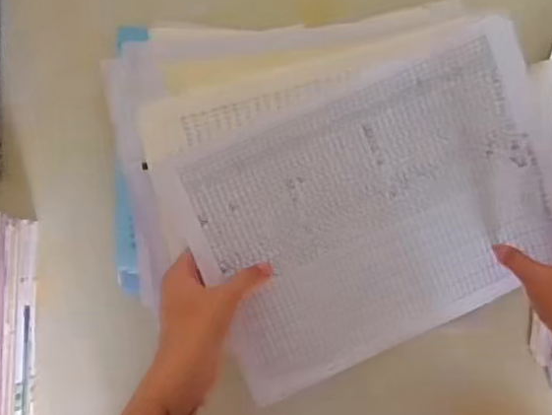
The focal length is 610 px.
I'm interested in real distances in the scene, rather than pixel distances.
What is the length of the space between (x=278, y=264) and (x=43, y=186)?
0.774 feet

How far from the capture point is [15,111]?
1.764 feet

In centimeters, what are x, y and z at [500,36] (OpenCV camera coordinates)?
(17.0, -12.8, 48.7)

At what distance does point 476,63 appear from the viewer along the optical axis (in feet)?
1.609

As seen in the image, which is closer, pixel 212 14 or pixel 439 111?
pixel 439 111

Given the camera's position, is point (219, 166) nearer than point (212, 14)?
Yes

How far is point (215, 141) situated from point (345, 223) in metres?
0.121

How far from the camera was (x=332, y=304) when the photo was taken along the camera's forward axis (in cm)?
48.9

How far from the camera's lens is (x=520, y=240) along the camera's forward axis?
0.491 meters

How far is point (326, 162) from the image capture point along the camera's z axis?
19.36 inches

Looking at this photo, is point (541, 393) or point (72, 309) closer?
point (541, 393)

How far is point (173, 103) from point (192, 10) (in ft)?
0.313

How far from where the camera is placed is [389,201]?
0.491 m

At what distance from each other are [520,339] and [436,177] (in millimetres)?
164

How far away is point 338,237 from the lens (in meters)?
0.488

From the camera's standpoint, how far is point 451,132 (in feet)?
1.622

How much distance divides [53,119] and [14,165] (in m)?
0.054

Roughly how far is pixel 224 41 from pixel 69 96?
156mm

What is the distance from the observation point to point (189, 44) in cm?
51.0

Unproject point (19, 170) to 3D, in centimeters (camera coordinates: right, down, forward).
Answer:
(-22.5, -3.2, 54.0)

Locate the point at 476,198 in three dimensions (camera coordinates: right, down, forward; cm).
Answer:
(15.9, -0.6, 49.4)
